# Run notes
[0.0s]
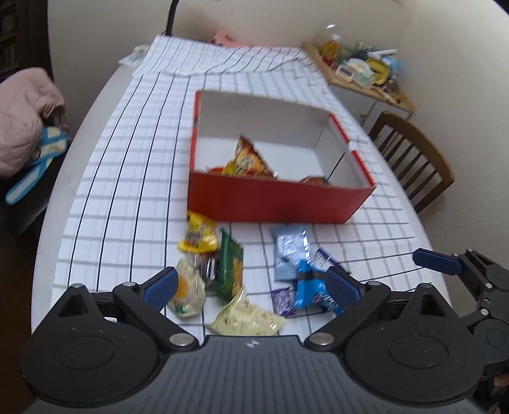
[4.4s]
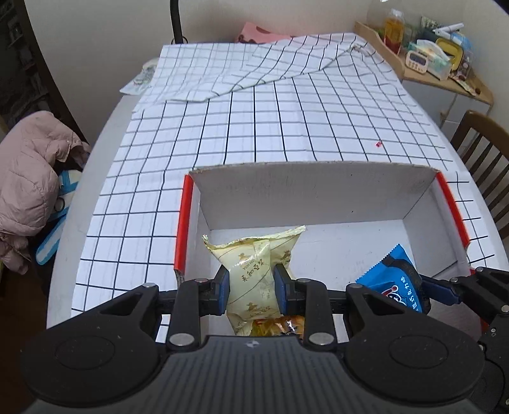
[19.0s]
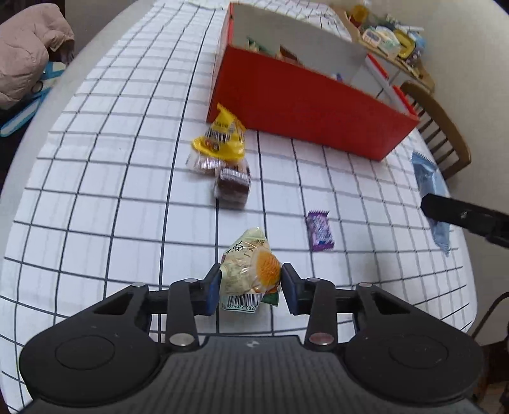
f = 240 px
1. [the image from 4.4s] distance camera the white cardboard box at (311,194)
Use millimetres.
Estimated at 248 millimetres.
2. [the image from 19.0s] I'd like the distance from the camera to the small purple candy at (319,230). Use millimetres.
It's 239 millimetres away.
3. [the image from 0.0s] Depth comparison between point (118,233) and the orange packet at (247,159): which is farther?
The orange packet at (247,159) is deeper.
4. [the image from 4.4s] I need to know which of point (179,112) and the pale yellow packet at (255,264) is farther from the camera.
That would be point (179,112).
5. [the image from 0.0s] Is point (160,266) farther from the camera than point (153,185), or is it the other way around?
That would be point (153,185).
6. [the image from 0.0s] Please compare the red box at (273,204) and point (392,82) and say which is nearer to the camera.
I'd say the red box at (273,204).
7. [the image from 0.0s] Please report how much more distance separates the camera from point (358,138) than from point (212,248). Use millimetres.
Point (358,138) sits 311 millimetres further back.
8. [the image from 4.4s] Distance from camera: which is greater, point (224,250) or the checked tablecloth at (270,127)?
The checked tablecloth at (270,127) lies farther out.
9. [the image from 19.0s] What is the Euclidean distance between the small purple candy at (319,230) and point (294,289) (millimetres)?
Roughly 142 millimetres.
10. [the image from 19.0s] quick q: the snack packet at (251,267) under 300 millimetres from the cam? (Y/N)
Y
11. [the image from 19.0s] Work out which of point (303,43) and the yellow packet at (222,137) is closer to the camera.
The yellow packet at (222,137) is closer.
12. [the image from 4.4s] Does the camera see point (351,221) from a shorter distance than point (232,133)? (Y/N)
Y
